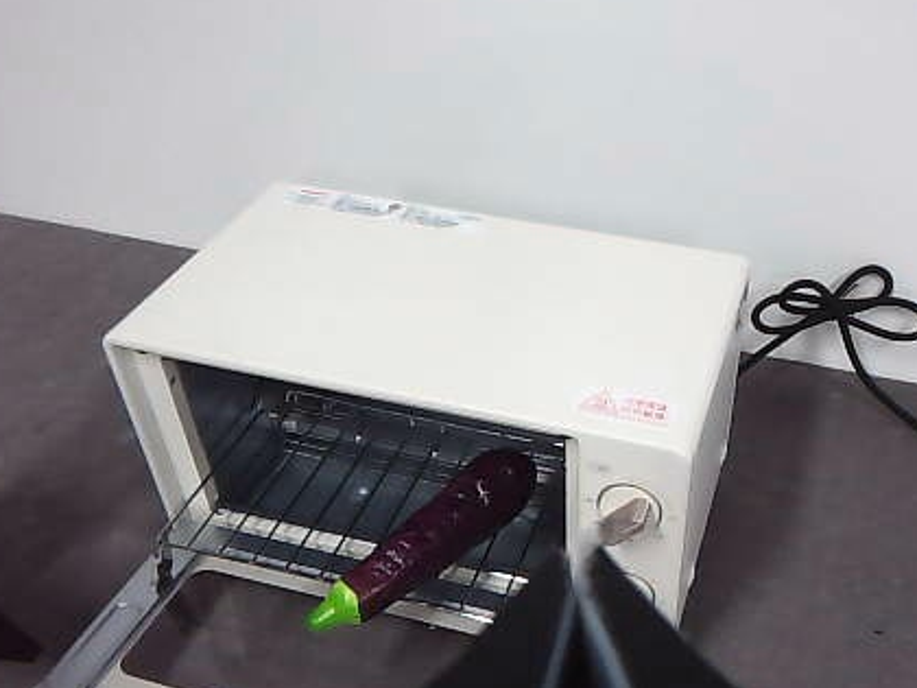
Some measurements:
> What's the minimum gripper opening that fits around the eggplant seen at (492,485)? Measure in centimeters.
3.5
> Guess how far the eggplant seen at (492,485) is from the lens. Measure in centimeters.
60.6
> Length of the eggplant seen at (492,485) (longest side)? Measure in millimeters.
154
